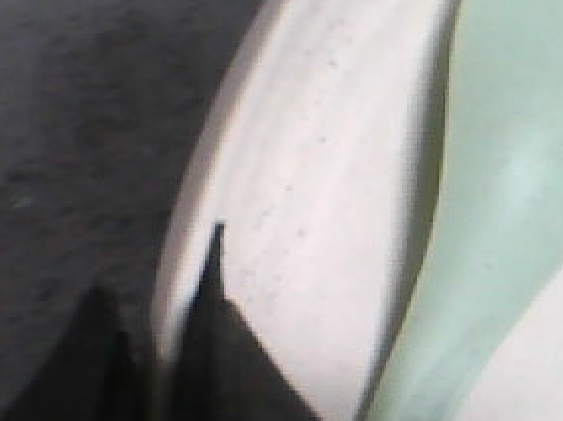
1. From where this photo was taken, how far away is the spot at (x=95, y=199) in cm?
21.2
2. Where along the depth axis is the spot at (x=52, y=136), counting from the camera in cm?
20.8
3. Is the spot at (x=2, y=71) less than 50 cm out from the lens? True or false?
true
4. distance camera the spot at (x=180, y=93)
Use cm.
22.6
